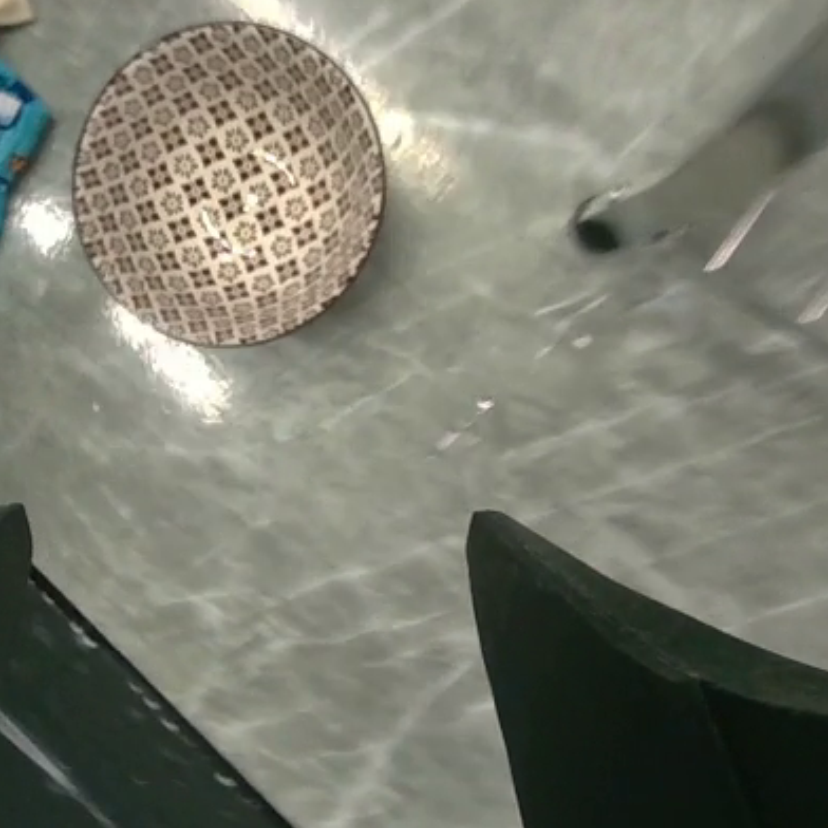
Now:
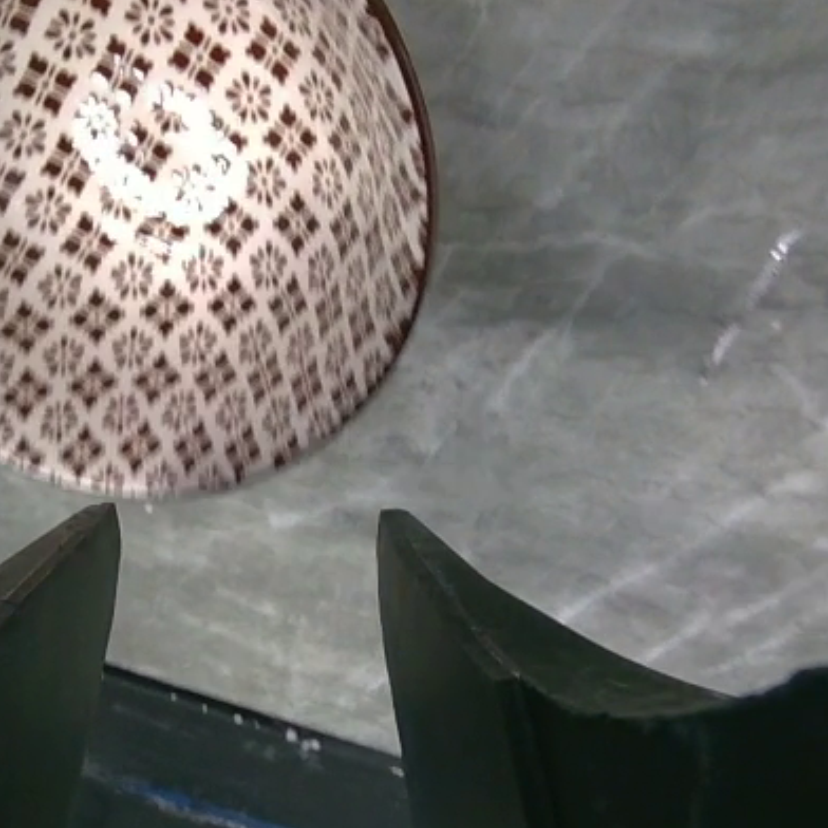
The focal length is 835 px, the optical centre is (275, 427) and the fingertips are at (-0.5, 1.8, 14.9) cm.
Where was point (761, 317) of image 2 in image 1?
[467, 434]
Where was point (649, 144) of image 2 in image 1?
[450, 324]
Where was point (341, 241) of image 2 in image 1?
[304, 284]
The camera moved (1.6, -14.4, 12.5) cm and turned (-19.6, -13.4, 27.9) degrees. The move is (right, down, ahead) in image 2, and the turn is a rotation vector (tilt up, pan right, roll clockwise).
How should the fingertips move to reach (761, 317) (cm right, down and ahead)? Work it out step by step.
Match in image 1: (467, 434)
Lens distortion: small
With the camera's turn undone = (467, 434) rotated by (19.6, 13.4, -27.9) degrees = (608, -27)
Parallax in y = -27 - 317 = -344 px
Pixels from centre = -27 - 427 = -454 px
Depth = (focal length · move down - pixels from centre · move ahead) / parallax = (835 · (-14.4) - (-454) · 12.5) / (-344) = (-12024 - (-5675)) / (-344) = -6349 / (-344) = 18.5 cm
Right of the camera = (x - centre x) · depth / focal length = (761 - 275) · 18.5 / 835 = 10.8 cm
Down from the camera = (y - centre y) · depth / focal length = (317 - 427) · 18.5 / 835 = -2.4 cm
From the fingertips = (right, down, depth) - fingertips = (10.8, -2.4, 18.5) - (-0.5, 1.8, 14.9) = (11.3, -4.2, 3.6) cm
Between the fingers? no
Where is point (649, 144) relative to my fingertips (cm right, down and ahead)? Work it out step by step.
Match in image 1: (450, 324)
Lens distortion: small
With the camera's turn undone = (450, 324) rotated by (19.6, 13.4, -27.9) degrees = (536, -146)
Parallax in y = -146 - 144 = -290 px
Pixels from centre = -146 - 427 = -573 px
Depth = (focal length · move down - pixels from centre · move ahead) / parallax = (835 · (-14.4) - (-573) · 12.5) / (-290) = (-12024 - (-7162.5)) / (-290) = -4861.5 / (-290) = 16.8 cm
Right of the camera = (x - centre x) · depth / focal length = (649 - 275) · 16.8 / 835 = 7.5 cm
Down from the camera = (y - centre y) · depth / focal length = (144 - 427) · 16.8 / 835 = -5.7 cm
From the fingertips = (right, down, depth) - fingertips = (7.5, -5.7, 16.8) - (-0.5, 1.8, 14.9) = (8.0, -7.5, 1.9) cm
Between the fingers? no
